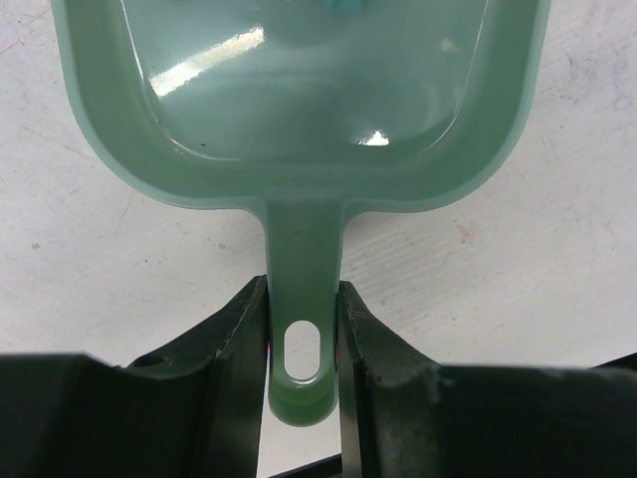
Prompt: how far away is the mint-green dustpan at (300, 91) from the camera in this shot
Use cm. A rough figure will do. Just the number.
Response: 14

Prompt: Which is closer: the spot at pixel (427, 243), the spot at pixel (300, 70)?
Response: spot at pixel (300, 70)

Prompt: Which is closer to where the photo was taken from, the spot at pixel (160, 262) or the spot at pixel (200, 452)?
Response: spot at pixel (200, 452)

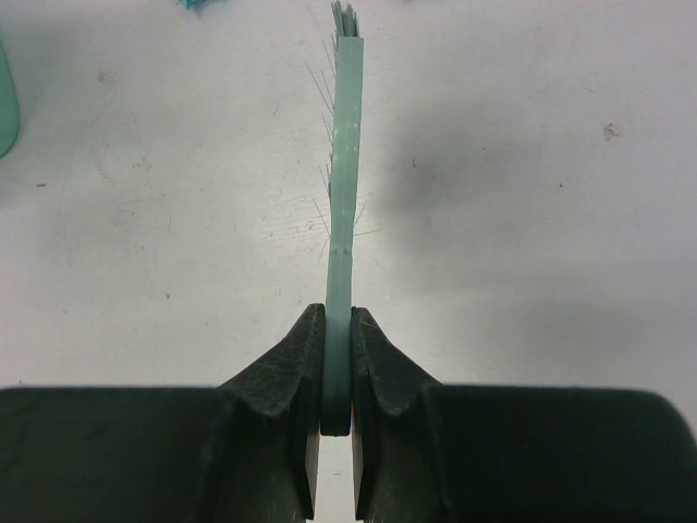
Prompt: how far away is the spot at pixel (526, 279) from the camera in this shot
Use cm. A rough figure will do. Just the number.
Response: 33

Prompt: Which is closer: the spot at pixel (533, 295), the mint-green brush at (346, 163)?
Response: mint-green brush at (346, 163)

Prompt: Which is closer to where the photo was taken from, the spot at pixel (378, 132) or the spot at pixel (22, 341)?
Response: spot at pixel (378, 132)

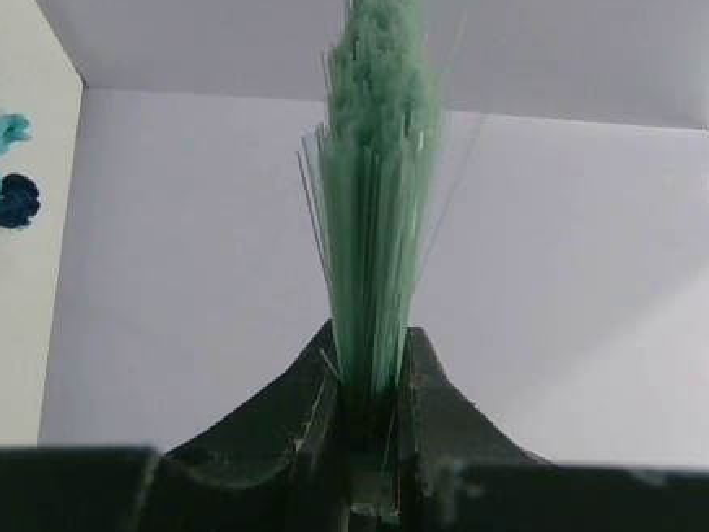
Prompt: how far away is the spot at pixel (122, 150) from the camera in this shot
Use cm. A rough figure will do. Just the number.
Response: 86

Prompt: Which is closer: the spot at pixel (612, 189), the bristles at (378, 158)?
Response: bristles at (378, 158)

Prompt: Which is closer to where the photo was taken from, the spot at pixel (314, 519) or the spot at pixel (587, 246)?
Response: spot at pixel (314, 519)

